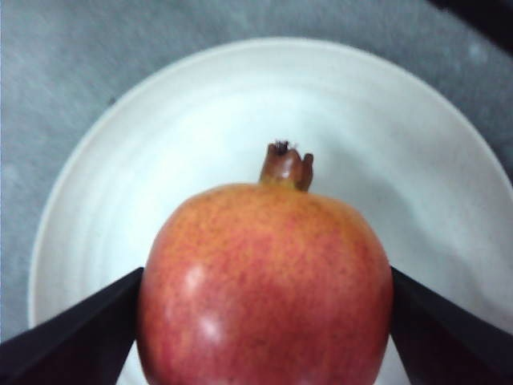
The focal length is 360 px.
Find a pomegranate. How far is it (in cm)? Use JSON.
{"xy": [266, 286], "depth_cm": 8.0}
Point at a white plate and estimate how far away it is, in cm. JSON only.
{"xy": [397, 154], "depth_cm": 16.2}
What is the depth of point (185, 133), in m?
0.177
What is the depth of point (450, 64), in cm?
16.6
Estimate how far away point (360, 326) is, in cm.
8.5
